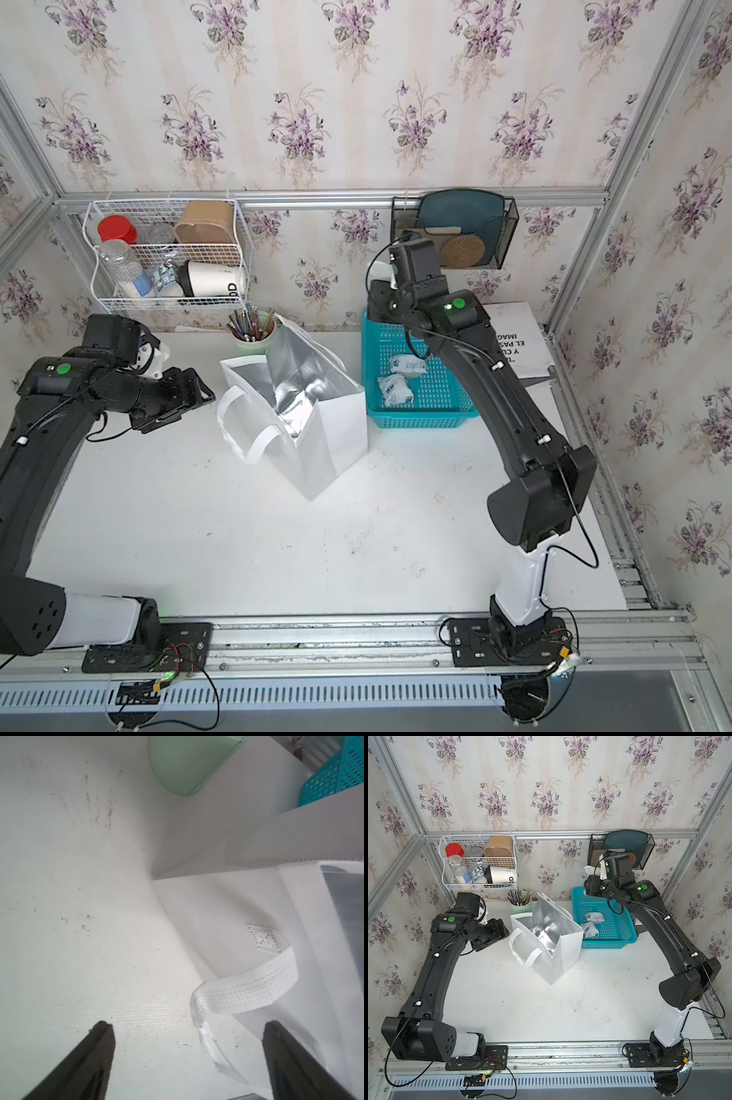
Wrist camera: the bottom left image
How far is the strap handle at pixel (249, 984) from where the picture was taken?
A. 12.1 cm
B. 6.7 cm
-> A
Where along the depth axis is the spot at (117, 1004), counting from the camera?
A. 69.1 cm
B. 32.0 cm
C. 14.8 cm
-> B
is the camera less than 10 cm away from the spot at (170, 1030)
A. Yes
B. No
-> B
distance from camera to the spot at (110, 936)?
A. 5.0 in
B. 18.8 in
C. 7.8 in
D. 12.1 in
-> D
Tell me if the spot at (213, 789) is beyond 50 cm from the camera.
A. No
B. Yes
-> A
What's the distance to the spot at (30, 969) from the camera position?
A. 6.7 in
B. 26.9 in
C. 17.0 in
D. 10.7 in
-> D
